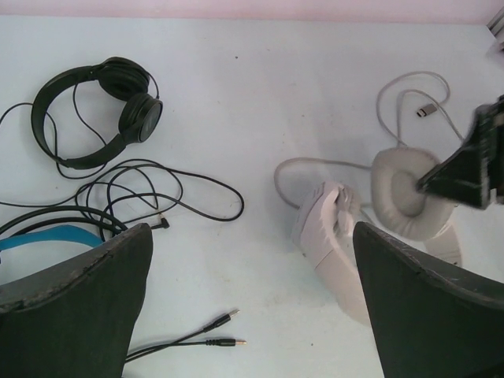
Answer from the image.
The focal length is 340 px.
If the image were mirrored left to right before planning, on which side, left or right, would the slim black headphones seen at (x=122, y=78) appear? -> right
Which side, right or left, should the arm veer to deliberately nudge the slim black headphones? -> left
